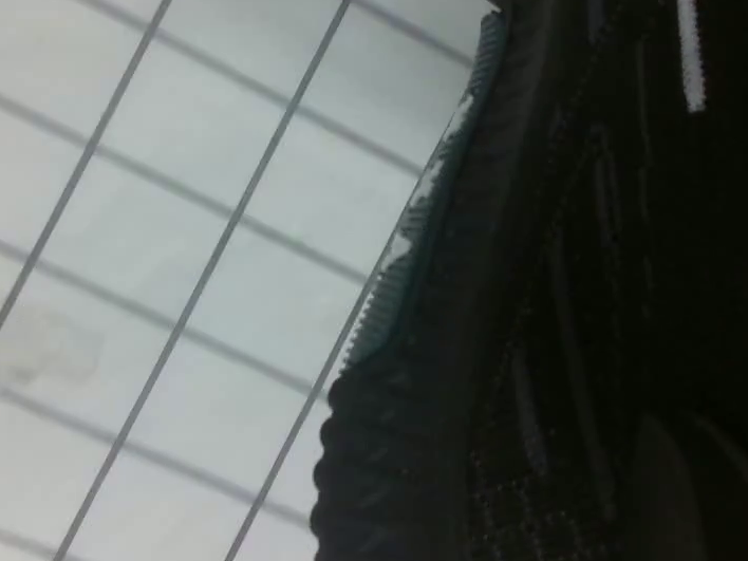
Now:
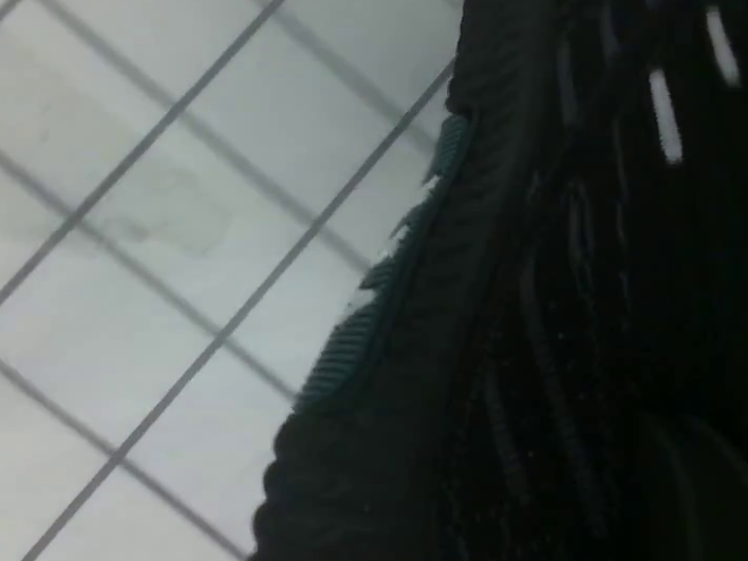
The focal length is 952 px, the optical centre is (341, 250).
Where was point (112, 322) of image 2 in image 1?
[25, 453]
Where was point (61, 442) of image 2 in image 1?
[11, 557]
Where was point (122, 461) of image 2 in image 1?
[64, 559]
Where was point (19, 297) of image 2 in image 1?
out of view
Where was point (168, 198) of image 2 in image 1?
[44, 338]
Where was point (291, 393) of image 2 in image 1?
[191, 470]
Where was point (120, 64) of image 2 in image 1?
out of view
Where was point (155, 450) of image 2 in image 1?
[90, 544]
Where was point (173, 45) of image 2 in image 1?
[13, 206]
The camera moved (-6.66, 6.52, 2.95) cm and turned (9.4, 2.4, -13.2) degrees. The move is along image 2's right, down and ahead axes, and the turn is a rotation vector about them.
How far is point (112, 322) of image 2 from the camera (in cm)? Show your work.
Match in image 1: (25, 453)
Lens distortion: small
With the camera's turn undone = (25, 453) rotated by (-9.4, -2.4, 13.2) degrees = (-94, 538)
Shift in y = 538 − 322 = 216 px
Pixels from centre = 538 − 250 = 288 px
Depth = (focal length × move down − pixels from centre × move ahead) / shift = (952 × 6.52 − 288 × 2.95) / 216 = (6207.04 − 849.6) / 216 = 5357.44 / 216 = 24.8 cm
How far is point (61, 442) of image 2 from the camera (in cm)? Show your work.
Match in image 1: (11, 557)
Lens distortion: small
With the camera's turn undone = (11, 557) rotated by (-9.4, -2.4, 13.2) degrees = (-143, 648)
Shift in y = 648 − 442 = 206 px
Pixels from centre = 648 − 250 = 398 px
Depth = (focal length × move down − pixels from centre × move ahead) / shift = (952 × 6.52 − 398 × 2.95) / 206 = (6207.04 − 1174.1) / 206 = 5032.94 / 206 = 24.4 cm
